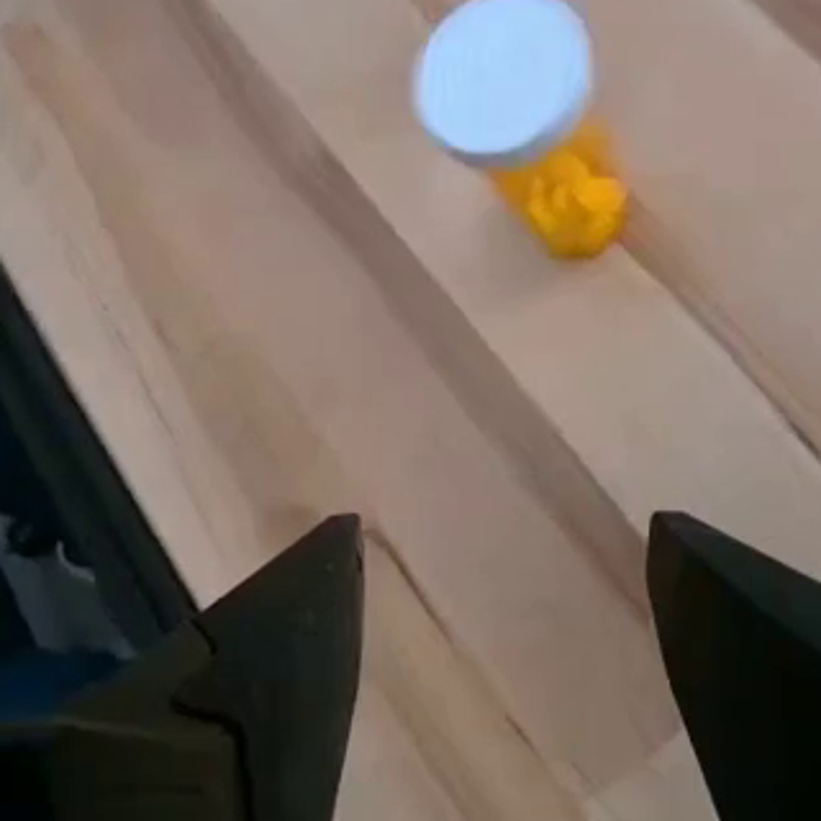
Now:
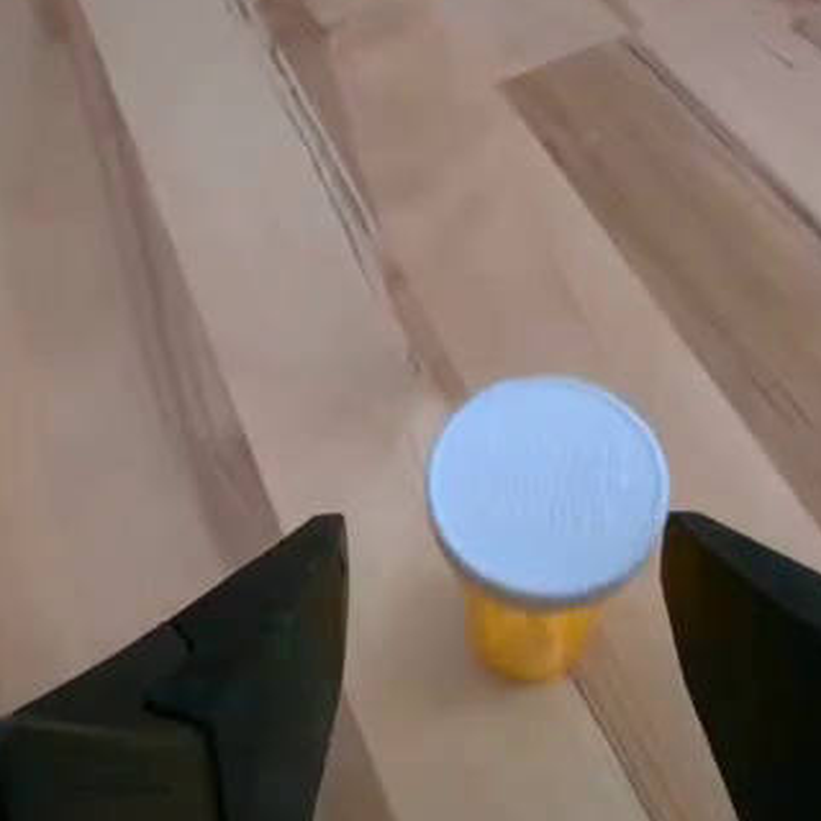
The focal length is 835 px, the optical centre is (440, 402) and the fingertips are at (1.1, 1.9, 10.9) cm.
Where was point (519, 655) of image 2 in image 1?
[572, 236]
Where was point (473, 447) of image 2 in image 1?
[452, 60]
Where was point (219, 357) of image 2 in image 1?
[289, 95]
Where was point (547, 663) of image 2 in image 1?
[595, 234]
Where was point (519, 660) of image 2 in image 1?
[574, 240]
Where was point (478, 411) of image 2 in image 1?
[448, 32]
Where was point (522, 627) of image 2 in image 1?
[563, 209]
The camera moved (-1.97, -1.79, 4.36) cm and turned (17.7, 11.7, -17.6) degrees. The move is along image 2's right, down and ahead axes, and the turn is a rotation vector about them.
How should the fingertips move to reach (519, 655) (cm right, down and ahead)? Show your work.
Same point in image 1: (572, 236)
Lens distortion: small
With the camera's turn undone = (572, 236) rotated by (-17.7, -11.7, 17.6) degrees = (405, 515)
Disparity in y = 515 - 655 = -140 px
Pixels from centre = 515 - 402 = 113 px
Depth = (focal length * move down - pixels from centre * move ahead) / disparity = (835 * (-1.79) - 113 * 4.36) / (-140) = (-1494.65 - 492.68) / (-140) = -1987.33 / (-140) = 14.2 cm
Right of the camera = (x - centre x) * depth / focal length = (519 - 440) * 14.2 / 835 = 1.3 cm
Down from the camera = (y - centre y) * depth / focal length = (655 - 402) * 14.2 / 835 = 4.3 cm
From the fingertips = (right, down, depth) - fingertips = (1.3, 4.3, 14.2) - (1.1, 1.9, 10.9) = (0.2, 2.4, 3.3) cm
Between the fingers? no
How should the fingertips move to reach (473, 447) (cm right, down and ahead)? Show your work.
Same point in image 1: (452, 60)
Lens distortion: small
With the camera's turn undone = (452, 60) rotated by (-17.7, -11.7, 17.6) degrees = (345, 324)
Disparity in x = 345 - 473 = -128 px
Pixels from centre = 345 - 440 = -95 px
Depth = (focal length * move right - pixels from centre * move ahead) / disparity = (835 * (-1.97) - (-95) * 4.36) / (-128) = (-1644.95 - (-414.2)) / (-128) = -1230.75 / (-128) = 9.6 cm
Right of the camera = (x - centre x) * depth / focal length = (473 - 440) * 9.6 / 835 = 0.4 cm
Down from the camera = (y - centre y) * depth / focal length = (447 - 402) * 9.6 / 835 = 0.5 cm
From the fingertips = (right, down, depth) - fingertips = (0.4, 0.5, 9.6) - (1.1, 1.9, 10.9) = (-0.7, -1.4, -1.3) cm
Between the fingers? maybe
